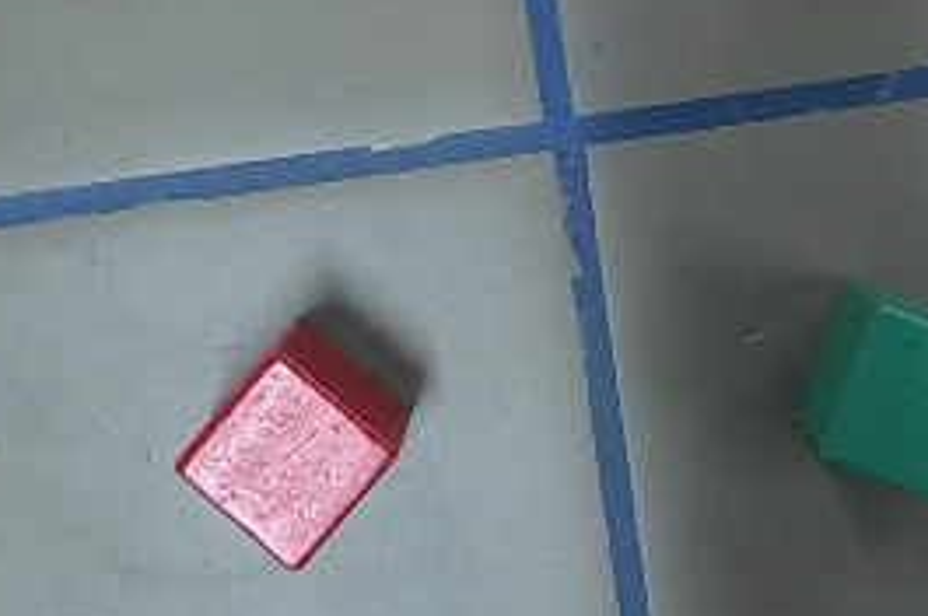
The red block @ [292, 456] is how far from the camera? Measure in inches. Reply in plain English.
I'd estimate 19.0 inches.
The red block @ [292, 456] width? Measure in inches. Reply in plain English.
I'd estimate 1.9 inches.
